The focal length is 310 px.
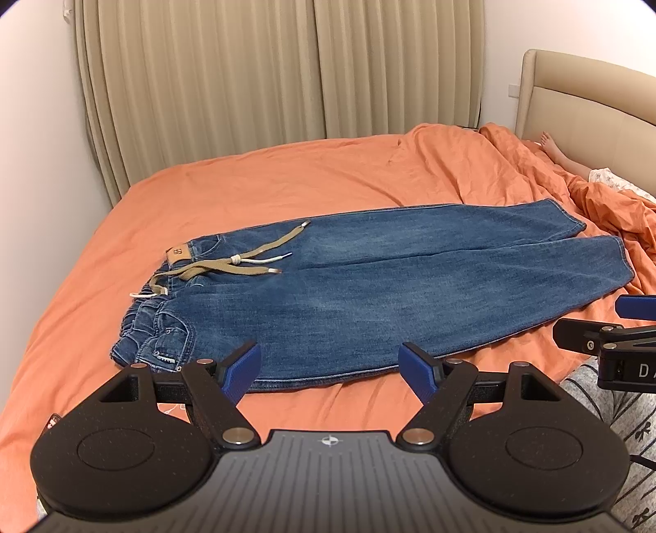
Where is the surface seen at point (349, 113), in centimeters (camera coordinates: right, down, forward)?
(16.8, -98.6, 166.8)

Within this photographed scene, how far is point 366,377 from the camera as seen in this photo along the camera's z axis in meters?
0.380

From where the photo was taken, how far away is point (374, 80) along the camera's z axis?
5.201ft

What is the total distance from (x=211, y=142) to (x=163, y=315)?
60.49 inches

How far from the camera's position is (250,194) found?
81.3 centimetres

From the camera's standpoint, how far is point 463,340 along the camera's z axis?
15.24 inches

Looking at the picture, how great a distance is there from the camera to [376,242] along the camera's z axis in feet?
1.988

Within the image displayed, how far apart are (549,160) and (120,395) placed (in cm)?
183.6

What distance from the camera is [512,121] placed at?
164.9 centimetres

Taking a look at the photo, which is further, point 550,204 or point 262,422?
point 550,204

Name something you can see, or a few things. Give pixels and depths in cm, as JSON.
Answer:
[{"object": "elastic waistband", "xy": [140, 324], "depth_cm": 42.6}]

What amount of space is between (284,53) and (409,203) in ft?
4.442

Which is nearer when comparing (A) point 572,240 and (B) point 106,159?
(A) point 572,240

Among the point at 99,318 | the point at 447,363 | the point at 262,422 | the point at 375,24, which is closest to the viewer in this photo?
the point at 447,363

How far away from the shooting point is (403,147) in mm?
991

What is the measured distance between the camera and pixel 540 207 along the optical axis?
62.8cm

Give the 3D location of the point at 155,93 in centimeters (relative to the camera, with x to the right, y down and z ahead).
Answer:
(-97.3, -107.5, 137.0)

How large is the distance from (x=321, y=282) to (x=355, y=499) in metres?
0.466
